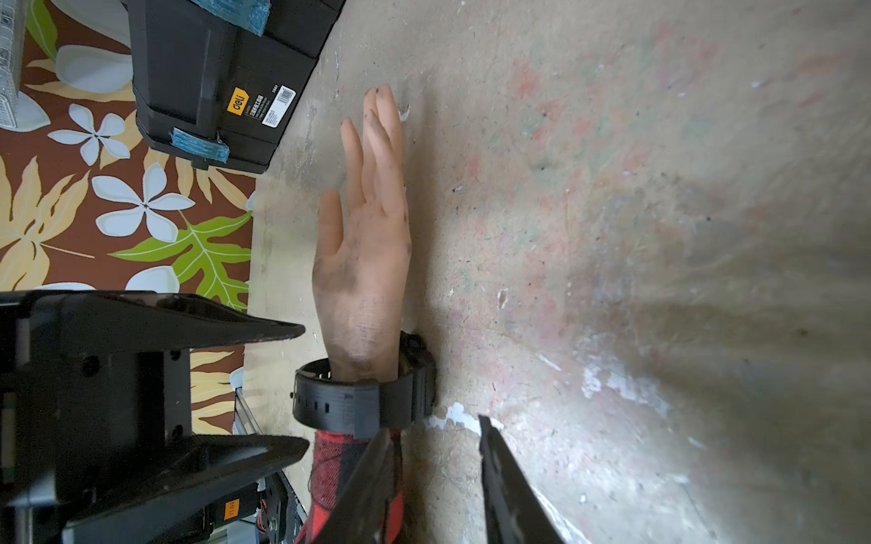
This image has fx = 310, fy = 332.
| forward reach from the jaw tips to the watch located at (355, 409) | 2 inches |
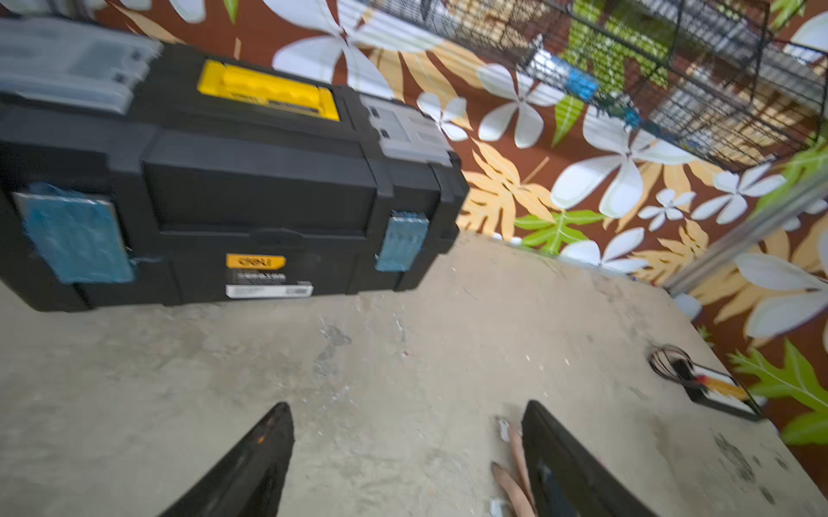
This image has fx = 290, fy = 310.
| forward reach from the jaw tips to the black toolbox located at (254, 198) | 7 inches |
